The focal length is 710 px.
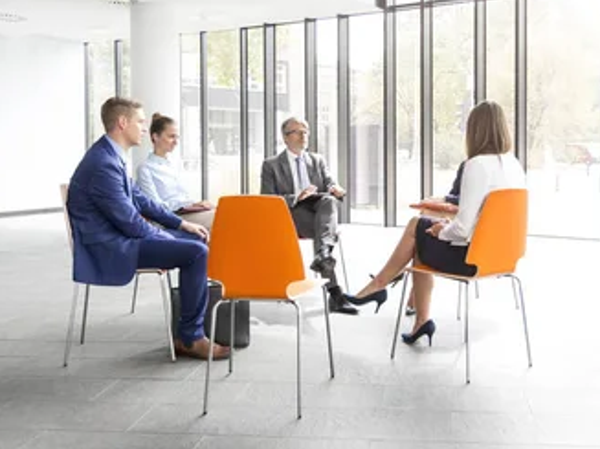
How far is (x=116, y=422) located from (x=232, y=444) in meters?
0.56

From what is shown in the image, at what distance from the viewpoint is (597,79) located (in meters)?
8.10

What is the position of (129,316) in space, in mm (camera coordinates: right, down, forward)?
(-1128, 605, 4986)

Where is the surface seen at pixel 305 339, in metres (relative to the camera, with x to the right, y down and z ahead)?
(0.04, 0.67, 4.23)

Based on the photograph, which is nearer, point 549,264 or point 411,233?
point 411,233

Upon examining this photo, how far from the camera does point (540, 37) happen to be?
8528 millimetres

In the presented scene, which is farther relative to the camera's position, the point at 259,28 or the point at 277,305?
the point at 259,28

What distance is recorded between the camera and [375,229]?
992 centimetres

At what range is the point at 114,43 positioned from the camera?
13655 mm

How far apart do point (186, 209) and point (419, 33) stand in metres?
5.85

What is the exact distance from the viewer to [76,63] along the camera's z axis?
45.2 feet

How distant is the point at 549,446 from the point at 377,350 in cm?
144

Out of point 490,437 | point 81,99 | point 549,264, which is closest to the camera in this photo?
point 490,437

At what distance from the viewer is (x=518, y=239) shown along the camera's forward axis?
3.59 meters

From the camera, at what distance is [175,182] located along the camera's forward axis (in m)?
4.99

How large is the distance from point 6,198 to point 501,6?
896 centimetres

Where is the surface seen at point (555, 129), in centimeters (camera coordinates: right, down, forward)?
(316, -118, 847)

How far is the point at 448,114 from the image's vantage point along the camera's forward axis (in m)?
9.47

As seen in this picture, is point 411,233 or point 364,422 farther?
point 411,233

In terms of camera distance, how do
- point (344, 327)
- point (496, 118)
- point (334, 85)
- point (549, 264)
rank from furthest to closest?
point (334, 85) → point (549, 264) → point (344, 327) → point (496, 118)

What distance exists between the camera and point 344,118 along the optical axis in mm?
10488

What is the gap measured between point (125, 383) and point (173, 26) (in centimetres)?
654

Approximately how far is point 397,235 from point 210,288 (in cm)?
553
